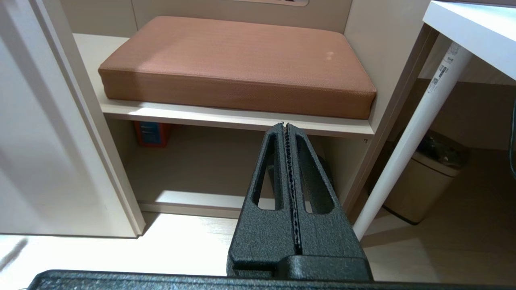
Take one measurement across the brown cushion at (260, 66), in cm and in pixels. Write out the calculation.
Actual span ≈ 67.2 cm
Opposite edges: (111, 55), (367, 75)
Span in the image = √((367 - 111)² + (75 - 55)²) = 257 px
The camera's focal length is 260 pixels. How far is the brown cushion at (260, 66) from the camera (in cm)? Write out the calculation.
Depth = focal length × actual span / span in the image = 260 × 67.2 / 257 = 68.0 cm
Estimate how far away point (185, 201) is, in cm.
89.3
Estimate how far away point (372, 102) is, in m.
0.66
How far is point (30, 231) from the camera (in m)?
0.81
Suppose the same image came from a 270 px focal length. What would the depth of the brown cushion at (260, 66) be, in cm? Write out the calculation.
Depth = focal length × actual span / span in the image = 270 × 67.2 / 257 = 70.6 cm
